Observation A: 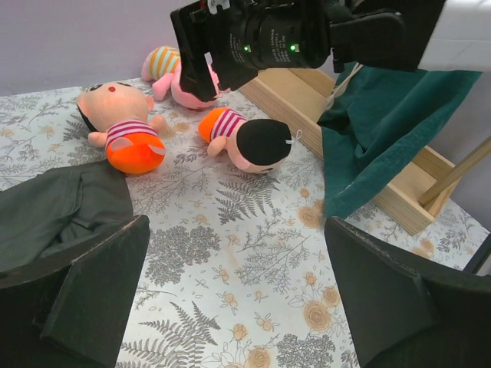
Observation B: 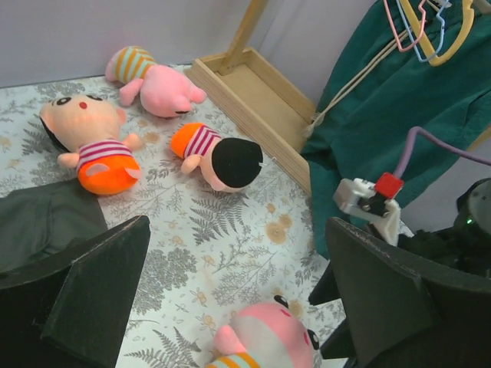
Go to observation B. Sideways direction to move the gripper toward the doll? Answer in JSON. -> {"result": "left"}
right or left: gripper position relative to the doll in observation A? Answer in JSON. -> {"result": "right"}
